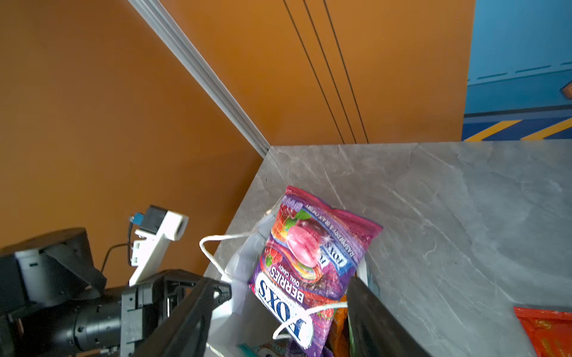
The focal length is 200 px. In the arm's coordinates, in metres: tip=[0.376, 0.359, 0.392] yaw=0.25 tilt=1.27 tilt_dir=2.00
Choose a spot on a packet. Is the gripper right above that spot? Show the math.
Packet: pixel (309, 256)
Going straight down, the gripper lands at: (394, 347)
Gap right in the image ≈ -0.029 m
Gap up in the image ≈ 0.060 m
Image right, in the arm's axes = (cos(yaw), sin(yaw)) = (cos(0.25), sin(0.25)) = (0.969, 0.247)
Image up, in the arm's axes = (-sin(yaw), cos(yaw)) = (-0.247, 0.969)
Move = gap right × image right + gap up × image up = -0.029 × (0.969, 0.247) + 0.060 × (-0.247, 0.969) = (-0.043, 0.051) m
Target = tip + move = (0.376, 0.359) + (-0.043, 0.051) = (0.333, 0.410) m
Length of the move = √((-0.043)² + 0.051²) = 0.067 m
Lined up (within 0.02 m)? 0.067 ≥ 0.02, so no
